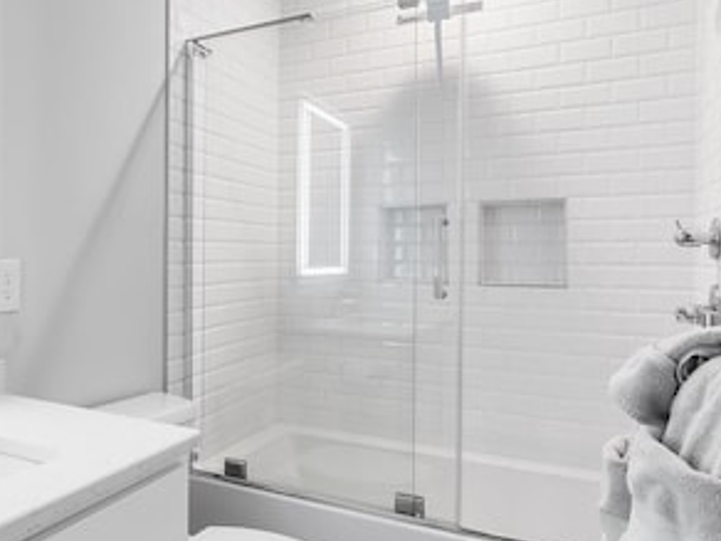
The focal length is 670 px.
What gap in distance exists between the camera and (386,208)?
224 centimetres

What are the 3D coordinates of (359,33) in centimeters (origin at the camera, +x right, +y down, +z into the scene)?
(-2, -78, 223)

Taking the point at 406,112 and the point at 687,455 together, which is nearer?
the point at 687,455

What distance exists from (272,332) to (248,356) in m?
0.13

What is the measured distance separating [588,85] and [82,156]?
6.26 feet

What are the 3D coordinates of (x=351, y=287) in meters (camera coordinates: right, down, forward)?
(-0.05, 0.06, 2.29)

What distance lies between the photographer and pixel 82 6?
5.69 ft

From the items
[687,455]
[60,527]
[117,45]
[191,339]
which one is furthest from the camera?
[191,339]

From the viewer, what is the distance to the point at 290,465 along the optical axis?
2.27 metres

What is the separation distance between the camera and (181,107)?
2.23m

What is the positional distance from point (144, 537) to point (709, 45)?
2.21 m

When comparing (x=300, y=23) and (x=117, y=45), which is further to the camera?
(x=300, y=23)

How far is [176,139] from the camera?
87.0 inches

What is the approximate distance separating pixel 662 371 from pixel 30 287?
4.39 feet

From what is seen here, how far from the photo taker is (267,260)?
2.38 metres

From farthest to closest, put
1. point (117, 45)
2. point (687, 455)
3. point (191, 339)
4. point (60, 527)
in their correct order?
point (191, 339) > point (117, 45) > point (687, 455) > point (60, 527)

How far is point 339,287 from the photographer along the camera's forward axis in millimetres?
2304

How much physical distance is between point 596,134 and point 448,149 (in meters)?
0.75

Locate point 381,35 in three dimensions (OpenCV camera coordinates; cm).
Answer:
(5, -76, 222)

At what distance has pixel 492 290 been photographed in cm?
274

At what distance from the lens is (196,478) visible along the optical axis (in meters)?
2.22

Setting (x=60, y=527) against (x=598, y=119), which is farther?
(x=598, y=119)

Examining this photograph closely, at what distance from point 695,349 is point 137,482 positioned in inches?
36.0
